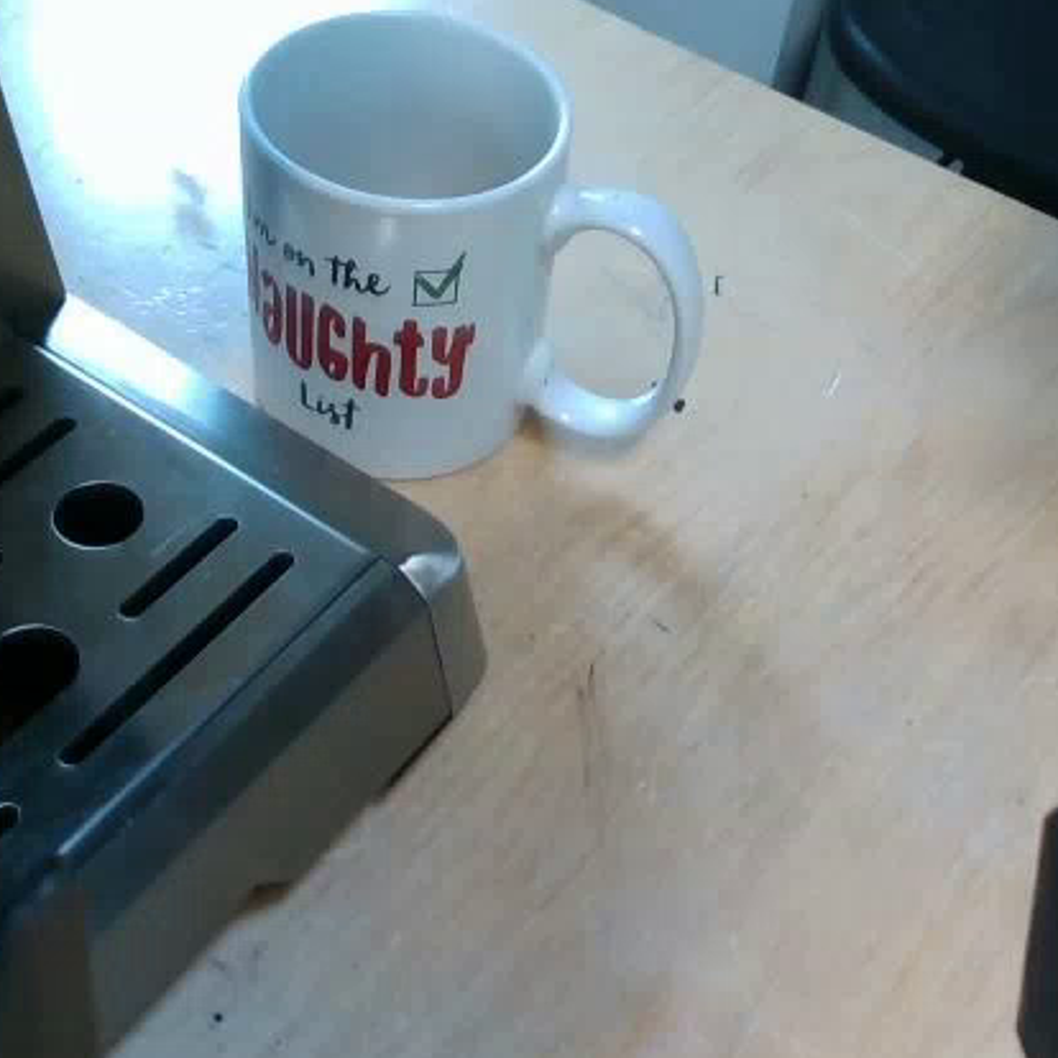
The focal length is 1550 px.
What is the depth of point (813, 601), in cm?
41.6
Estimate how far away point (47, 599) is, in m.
0.319
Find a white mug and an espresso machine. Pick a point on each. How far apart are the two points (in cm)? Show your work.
White mug: at (410, 205), depth ≈ 35.2 cm
Espresso machine: at (52, 650), depth ≈ 31.6 cm
Gap across the image ≈ 12.2 cm
Depth gap = 35.2 - 31.6 = 3.6 cm
Total distance = √(gap across the image² + depth gap²) = √(12.2² + 3.6²) = 12.7 cm
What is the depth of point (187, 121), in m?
0.520
